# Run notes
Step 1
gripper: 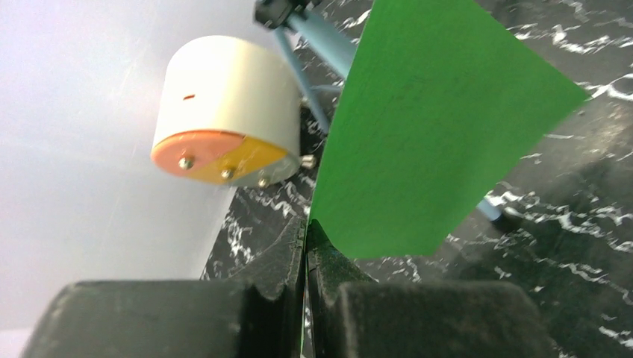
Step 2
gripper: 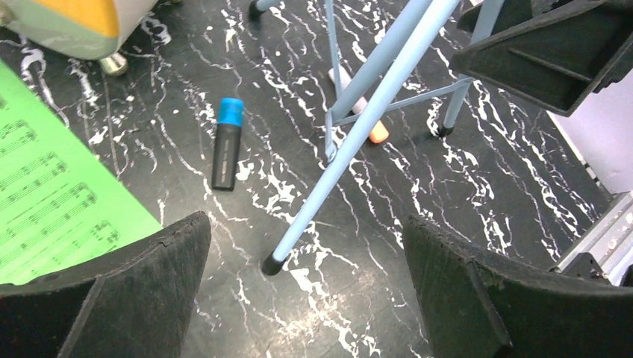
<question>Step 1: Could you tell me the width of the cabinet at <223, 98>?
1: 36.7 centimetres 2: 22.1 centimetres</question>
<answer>2</answer>
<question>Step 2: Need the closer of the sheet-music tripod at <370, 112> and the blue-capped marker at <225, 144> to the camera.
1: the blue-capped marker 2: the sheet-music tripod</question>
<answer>2</answer>
